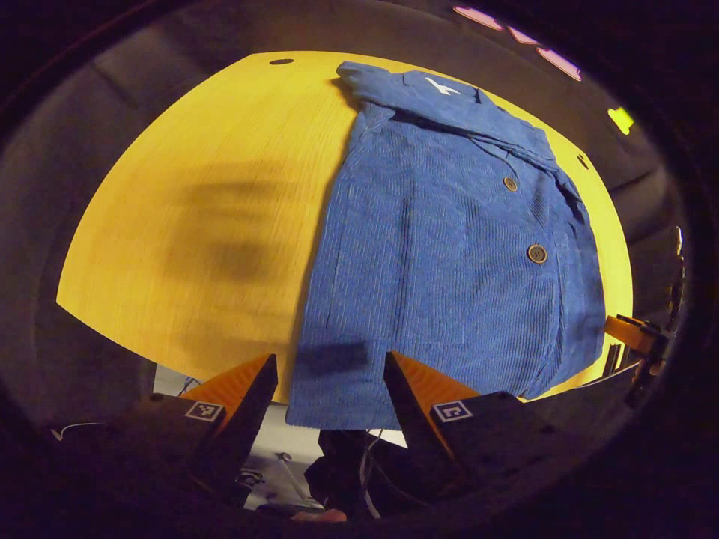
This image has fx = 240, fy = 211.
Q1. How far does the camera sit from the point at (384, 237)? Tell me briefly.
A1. It's roughly 16.9 centimeters from the lens.

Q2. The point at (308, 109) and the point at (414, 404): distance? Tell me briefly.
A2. It's about 31.3 centimeters.

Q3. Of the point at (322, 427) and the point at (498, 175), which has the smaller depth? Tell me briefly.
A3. The point at (322, 427) is closest.

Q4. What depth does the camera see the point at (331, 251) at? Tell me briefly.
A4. 16.3 centimeters from the camera.

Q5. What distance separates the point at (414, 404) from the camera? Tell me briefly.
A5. Depth: 8.6 centimeters.

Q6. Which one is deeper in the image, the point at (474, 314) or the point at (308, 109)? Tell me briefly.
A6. Probably the point at (308, 109).

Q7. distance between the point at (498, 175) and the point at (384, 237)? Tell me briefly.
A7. My estimate is 17.2 centimeters.

